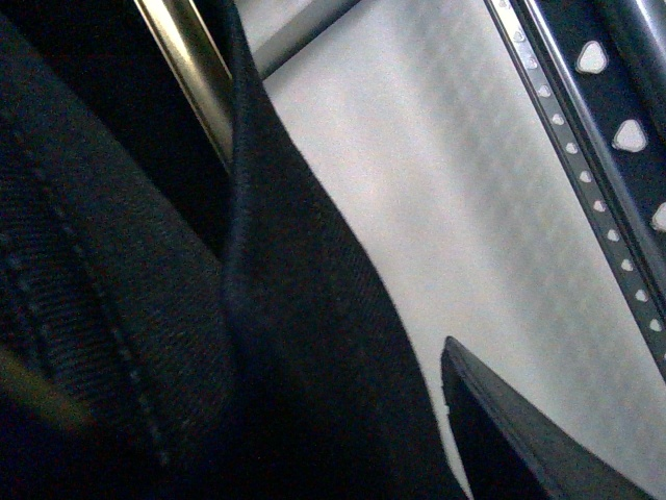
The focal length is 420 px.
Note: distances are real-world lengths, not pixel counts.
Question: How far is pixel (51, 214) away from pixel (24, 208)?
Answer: Just about 0.4cm.

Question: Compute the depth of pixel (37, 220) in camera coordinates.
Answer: Depth: 6.4cm.

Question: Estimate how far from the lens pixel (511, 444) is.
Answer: 7.1cm or so.

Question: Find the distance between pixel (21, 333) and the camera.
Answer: Pixel (21, 333) sits about 6.0cm away.

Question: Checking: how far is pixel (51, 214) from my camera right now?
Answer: About 6.6cm from the camera.

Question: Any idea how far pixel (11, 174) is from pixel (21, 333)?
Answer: About 2.4cm apart.

